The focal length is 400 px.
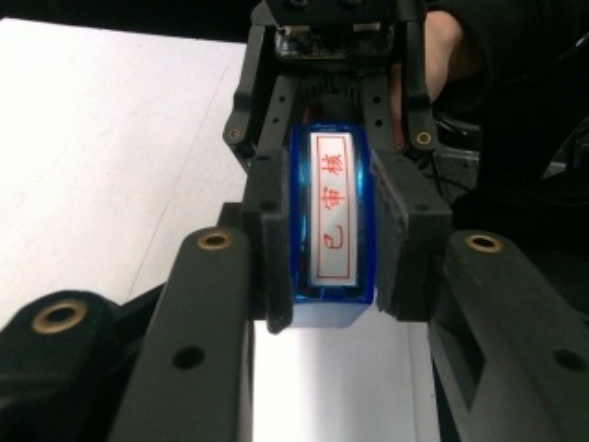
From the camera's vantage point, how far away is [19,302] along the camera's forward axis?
0.861 feet

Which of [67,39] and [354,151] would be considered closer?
[354,151]

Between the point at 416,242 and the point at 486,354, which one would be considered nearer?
the point at 486,354

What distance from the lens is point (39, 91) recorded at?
1.367 ft

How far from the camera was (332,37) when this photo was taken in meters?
0.17

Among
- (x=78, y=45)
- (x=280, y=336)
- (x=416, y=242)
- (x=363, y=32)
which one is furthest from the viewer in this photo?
(x=78, y=45)

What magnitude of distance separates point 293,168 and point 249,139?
0.232 feet

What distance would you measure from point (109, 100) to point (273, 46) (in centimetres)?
29.1

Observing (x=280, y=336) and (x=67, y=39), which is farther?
(x=67, y=39)

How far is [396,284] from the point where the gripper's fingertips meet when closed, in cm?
3.1

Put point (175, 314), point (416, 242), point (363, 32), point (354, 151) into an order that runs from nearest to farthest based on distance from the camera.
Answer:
1. point (175, 314)
2. point (416, 242)
3. point (354, 151)
4. point (363, 32)

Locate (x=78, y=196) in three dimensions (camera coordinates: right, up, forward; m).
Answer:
(-0.175, 0.020, 0.325)

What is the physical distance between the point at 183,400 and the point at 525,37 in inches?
14.21

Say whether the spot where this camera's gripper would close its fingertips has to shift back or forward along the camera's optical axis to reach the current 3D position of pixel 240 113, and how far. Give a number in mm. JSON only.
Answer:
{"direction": "forward", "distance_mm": 68}

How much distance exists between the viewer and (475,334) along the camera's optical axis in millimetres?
66

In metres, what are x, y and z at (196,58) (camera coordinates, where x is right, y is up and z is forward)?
(-0.116, 0.192, 0.472)

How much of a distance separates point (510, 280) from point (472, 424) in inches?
1.00

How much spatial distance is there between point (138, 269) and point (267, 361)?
11.3cm

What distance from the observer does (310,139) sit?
11.5 cm

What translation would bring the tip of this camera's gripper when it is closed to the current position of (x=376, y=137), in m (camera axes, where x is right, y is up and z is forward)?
(0.026, 0.028, 0.048)

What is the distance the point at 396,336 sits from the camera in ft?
0.85

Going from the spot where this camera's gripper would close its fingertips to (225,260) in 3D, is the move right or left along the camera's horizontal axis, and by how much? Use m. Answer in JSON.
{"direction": "left", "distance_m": 0.019}

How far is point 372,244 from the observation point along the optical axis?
104 mm

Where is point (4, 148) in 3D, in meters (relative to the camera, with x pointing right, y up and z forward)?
(-0.259, 0.065, 0.358)

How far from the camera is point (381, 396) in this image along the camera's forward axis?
0.23 meters

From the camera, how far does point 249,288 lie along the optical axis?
69 millimetres

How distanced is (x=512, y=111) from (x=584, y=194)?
0.10 metres
